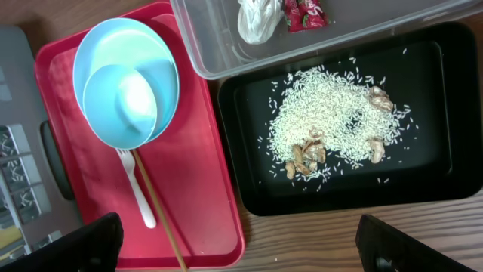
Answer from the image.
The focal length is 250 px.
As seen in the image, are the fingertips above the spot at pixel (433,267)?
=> yes
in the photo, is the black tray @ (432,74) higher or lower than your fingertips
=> higher
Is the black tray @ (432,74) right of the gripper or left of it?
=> right
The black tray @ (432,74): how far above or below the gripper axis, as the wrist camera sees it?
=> 0.019 m up
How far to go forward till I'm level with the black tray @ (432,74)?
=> 0.212 m
